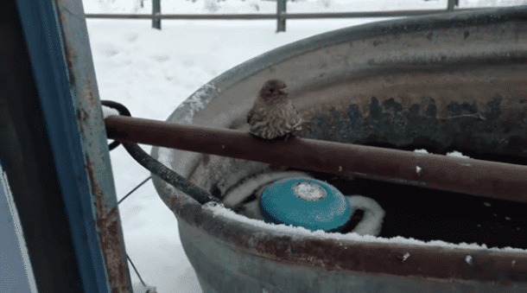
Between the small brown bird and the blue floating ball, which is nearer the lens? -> The small brown bird sits closer.
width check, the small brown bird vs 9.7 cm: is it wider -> no
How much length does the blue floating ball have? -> Probably 19 cm.
